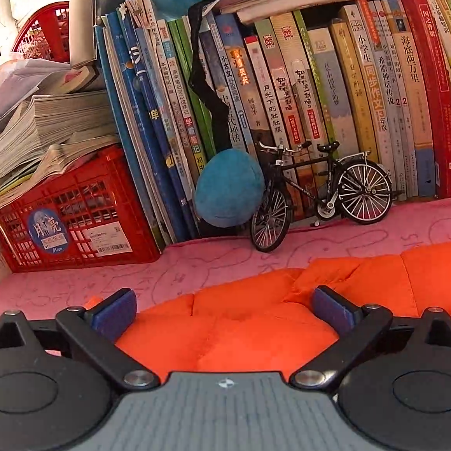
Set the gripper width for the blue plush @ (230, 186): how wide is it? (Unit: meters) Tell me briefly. The blue plush @ (230, 186) is roughly 0.06 m across.
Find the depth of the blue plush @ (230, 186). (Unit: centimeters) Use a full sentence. From where the picture was taken, the blue plush @ (230, 186) is about 26 cm away.
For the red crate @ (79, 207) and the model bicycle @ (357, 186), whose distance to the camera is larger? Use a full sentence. Ranking the red crate @ (79, 207) and the model bicycle @ (357, 186) by depth, the farther comes out as the red crate.
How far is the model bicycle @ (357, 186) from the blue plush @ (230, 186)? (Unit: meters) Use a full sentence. The distance of the model bicycle @ (357, 186) from the blue plush @ (230, 186) is about 0.13 m.
